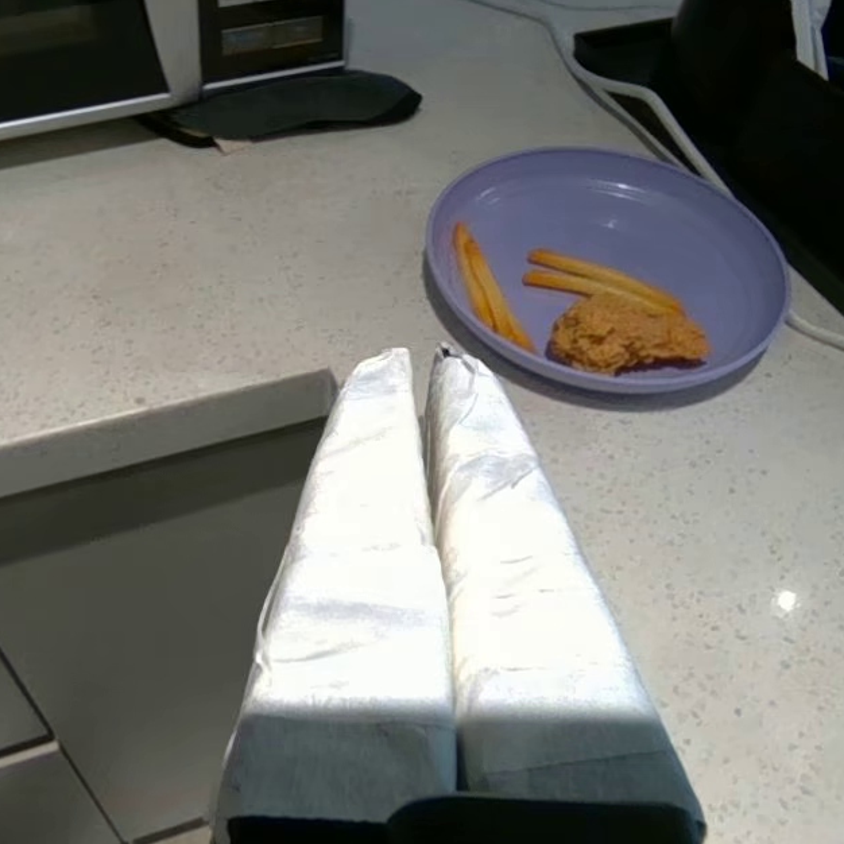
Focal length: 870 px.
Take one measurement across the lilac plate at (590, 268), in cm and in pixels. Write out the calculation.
Actual size ≈ 19.5 cm
Opposite edges: (428, 234), (788, 310)
Size in pixels = √((788 - 428)² + (310 - 234)²) = 368 px
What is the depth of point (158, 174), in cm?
54.4
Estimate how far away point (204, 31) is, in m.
0.534
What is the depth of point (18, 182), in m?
0.541
